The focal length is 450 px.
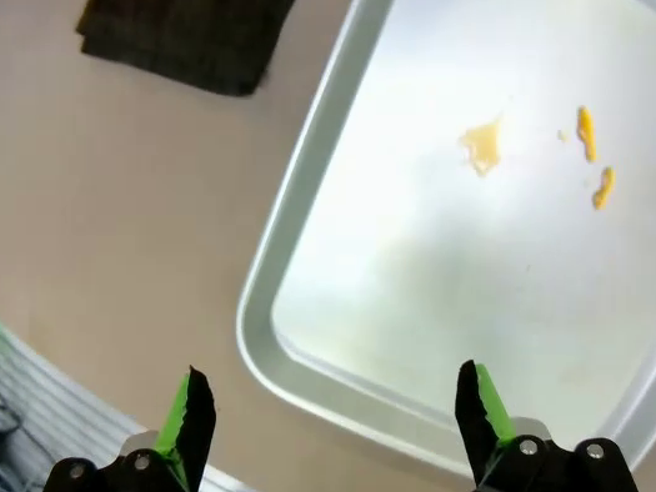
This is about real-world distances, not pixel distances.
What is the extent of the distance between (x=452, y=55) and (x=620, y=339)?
0.689 feet

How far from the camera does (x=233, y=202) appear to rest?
0.293 metres

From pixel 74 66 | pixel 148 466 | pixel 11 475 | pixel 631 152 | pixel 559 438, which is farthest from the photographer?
pixel 11 475

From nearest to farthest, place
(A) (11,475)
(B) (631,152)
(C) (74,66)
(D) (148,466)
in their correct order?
1. (D) (148,466)
2. (B) (631,152)
3. (C) (74,66)
4. (A) (11,475)

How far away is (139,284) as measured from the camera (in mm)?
319

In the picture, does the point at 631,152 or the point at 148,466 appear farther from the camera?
the point at 631,152

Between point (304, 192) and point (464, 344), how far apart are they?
137 mm

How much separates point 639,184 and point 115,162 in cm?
35.8

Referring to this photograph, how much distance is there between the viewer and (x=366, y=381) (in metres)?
0.289

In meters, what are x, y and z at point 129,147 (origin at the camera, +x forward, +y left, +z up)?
(0.303, 0.143, 0.071)

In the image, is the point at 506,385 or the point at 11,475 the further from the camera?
the point at 11,475

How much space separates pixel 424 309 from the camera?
0.906 feet

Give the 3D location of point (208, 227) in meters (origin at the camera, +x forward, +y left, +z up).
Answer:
(0.300, 0.081, 0.012)

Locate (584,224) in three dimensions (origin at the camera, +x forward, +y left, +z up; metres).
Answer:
(0.248, -0.156, 0.013)

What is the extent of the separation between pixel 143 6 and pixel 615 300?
0.376 m

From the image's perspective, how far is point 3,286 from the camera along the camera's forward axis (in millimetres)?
357

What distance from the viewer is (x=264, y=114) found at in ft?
0.916

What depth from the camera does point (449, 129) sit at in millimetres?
256

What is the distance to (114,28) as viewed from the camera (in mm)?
280

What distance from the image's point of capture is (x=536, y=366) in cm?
26.8

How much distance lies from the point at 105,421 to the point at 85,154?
40.2 cm

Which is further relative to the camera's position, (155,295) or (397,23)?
(155,295)

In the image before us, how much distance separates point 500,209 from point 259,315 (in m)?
0.162
